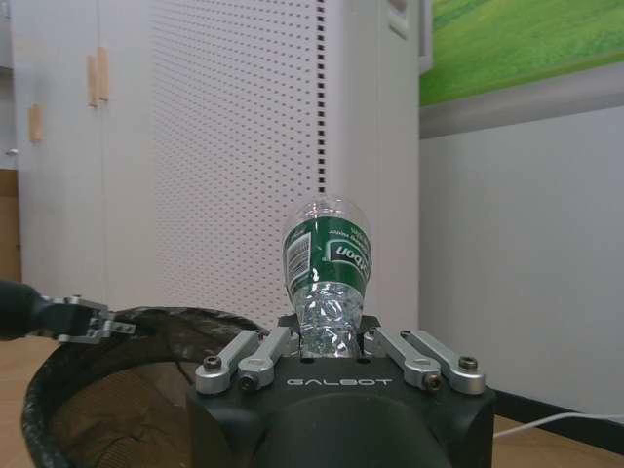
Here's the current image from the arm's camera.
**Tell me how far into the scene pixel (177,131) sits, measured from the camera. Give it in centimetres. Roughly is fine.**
around 80cm

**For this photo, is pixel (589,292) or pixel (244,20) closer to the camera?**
pixel (244,20)

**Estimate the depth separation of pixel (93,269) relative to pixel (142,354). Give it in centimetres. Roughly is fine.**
around 86cm

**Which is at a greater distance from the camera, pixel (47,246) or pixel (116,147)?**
pixel (47,246)

